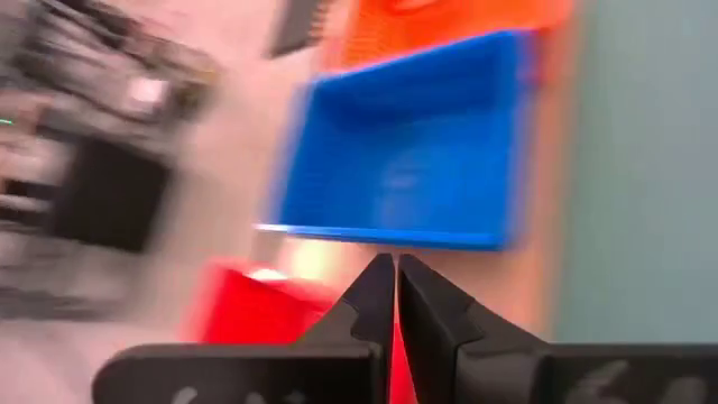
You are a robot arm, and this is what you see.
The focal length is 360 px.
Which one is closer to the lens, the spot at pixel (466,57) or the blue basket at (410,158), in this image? the spot at pixel (466,57)
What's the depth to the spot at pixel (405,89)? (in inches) 10.8 inches
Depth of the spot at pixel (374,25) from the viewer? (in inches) 13.7 inches
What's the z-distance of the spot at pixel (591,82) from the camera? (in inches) 10.3 inches
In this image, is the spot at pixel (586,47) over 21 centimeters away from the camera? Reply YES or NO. YES
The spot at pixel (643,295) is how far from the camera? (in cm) 20.8 centimeters
